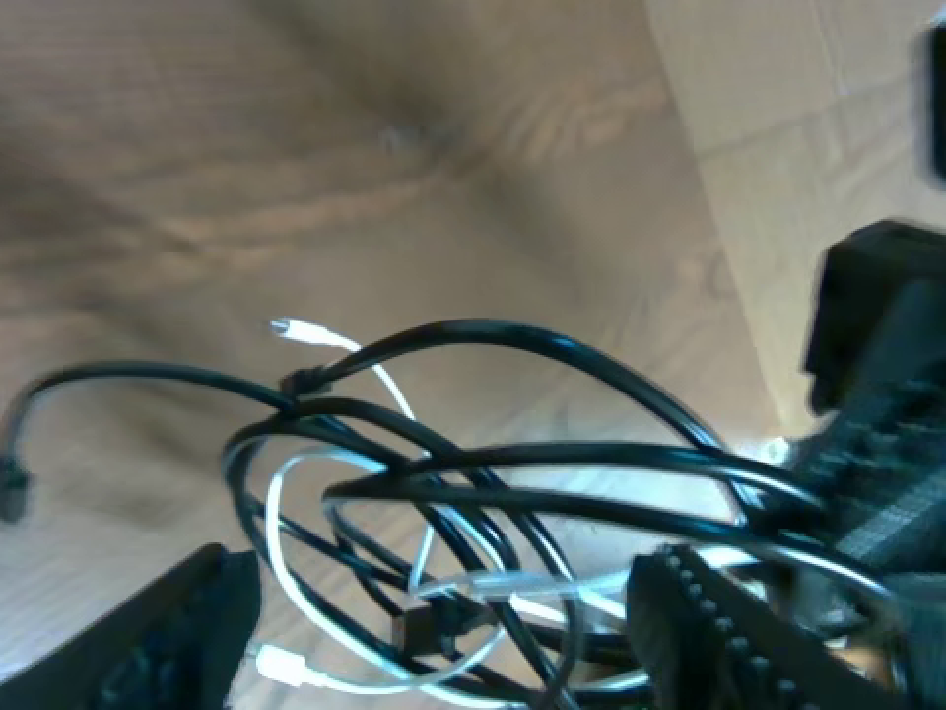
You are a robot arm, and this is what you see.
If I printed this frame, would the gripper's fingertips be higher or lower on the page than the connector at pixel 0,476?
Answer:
Lower
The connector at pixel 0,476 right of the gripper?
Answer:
No
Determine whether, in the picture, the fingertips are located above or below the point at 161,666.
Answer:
Above
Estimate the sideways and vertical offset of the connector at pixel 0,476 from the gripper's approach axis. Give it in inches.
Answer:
Left 6.4 in / down 2.7 in
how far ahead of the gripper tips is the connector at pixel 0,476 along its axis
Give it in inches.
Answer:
Around 4.7 in
